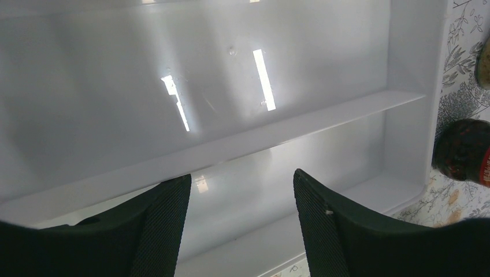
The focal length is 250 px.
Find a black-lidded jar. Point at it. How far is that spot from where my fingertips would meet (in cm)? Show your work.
Where the fingertips would meet: at (242, 172), depth ≈ 14.9 cm
Black-lidded jar: at (461, 151), depth ≈ 24.0 cm
Forward = object depth − fingertip depth = 24.0 − 14.9 = 9.1 cm
Right of the fingertips ≈ 21.3 cm
Down from the fingertips ≈ -0.9 cm
Straight-line distance = √(forward² + right² + down²) = √(9.1² + 21.3² + (-0.9)²) = 23.2 cm
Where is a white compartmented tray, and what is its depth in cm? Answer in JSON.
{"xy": [341, 105], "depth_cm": 19.1}
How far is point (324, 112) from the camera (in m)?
0.183
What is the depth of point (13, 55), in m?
0.109
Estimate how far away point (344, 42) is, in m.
0.178
